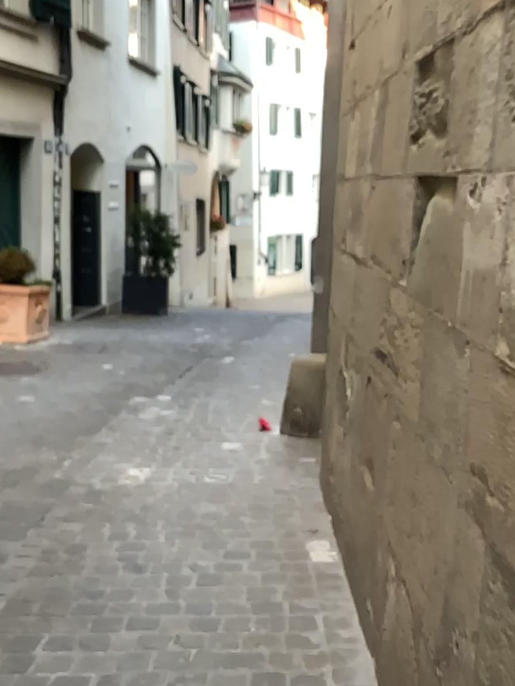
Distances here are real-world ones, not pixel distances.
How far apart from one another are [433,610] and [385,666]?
474mm

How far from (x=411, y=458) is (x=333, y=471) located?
4.98 ft

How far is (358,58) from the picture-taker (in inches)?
142

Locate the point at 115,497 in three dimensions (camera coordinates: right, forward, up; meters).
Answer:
(-0.61, 4.11, -0.67)

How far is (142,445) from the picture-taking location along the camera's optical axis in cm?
499

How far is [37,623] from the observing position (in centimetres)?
290

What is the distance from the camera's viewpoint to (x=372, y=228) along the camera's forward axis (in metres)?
3.16

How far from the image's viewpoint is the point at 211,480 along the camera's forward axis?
4389mm

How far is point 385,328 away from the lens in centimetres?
274

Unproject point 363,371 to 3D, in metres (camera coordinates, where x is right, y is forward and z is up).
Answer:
(0.36, 3.16, -0.10)

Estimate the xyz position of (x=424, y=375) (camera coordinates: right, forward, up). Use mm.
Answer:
(378, 2119, -74)

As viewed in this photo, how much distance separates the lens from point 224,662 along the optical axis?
104 inches

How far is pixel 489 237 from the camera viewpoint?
1.62 m

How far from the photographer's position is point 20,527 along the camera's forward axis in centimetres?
371
